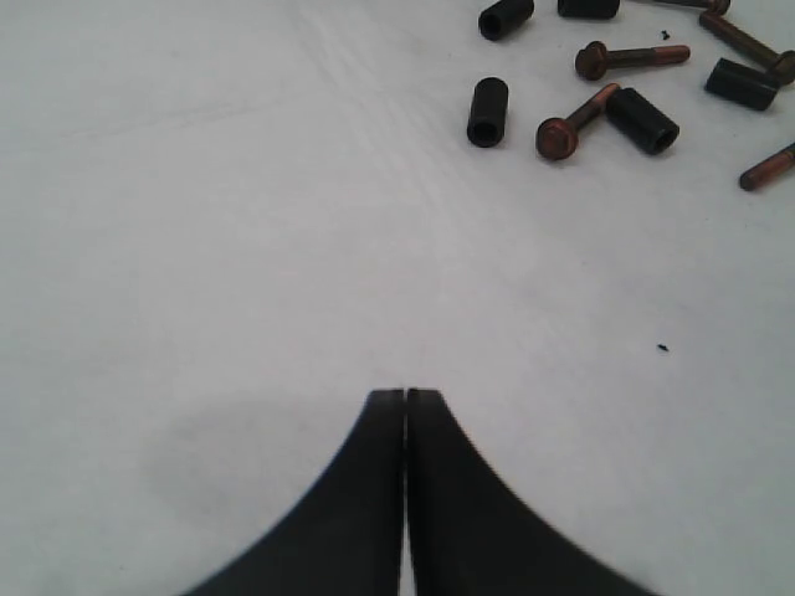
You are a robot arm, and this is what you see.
Distance (the lone sleeve at (487, 112), the rusty bolt at (574, 124))	5cm
viewer distance to the white tabletop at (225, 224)	25cm
